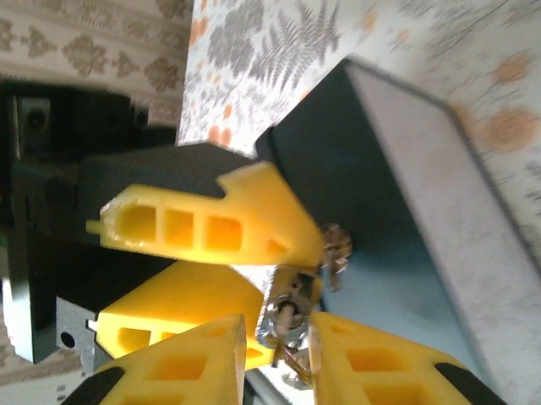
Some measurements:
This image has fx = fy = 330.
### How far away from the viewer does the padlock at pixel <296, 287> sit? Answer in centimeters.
I'd say 9.7 cm.

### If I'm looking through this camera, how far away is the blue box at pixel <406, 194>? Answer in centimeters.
About 13.1 cm from the camera.

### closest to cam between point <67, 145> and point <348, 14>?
Point <67, 145> is closest.

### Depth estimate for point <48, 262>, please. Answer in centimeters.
Its depth is about 10.2 cm.

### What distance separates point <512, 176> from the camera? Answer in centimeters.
Maybe 20.4 cm.

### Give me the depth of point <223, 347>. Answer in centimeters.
It's 7.1 cm away.

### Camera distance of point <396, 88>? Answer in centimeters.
About 18.1 cm.

